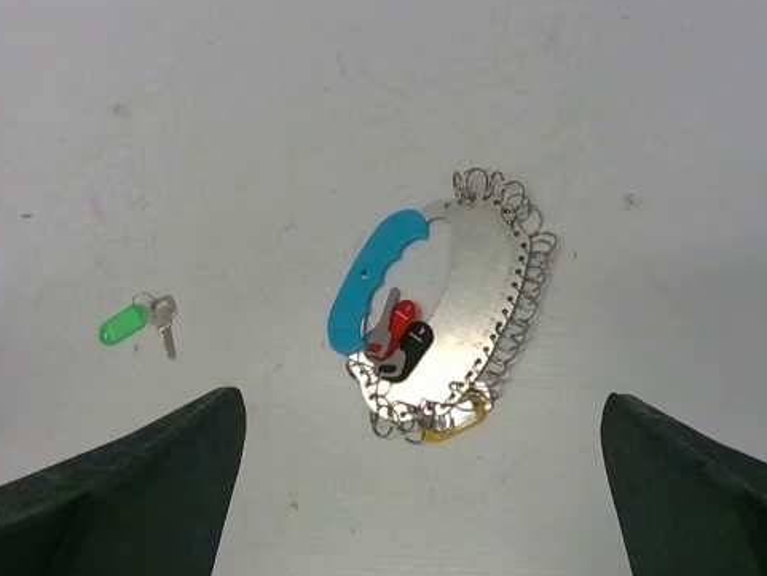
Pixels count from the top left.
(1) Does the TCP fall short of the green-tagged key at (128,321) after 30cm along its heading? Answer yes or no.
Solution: No.
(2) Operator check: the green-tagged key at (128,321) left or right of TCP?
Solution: left
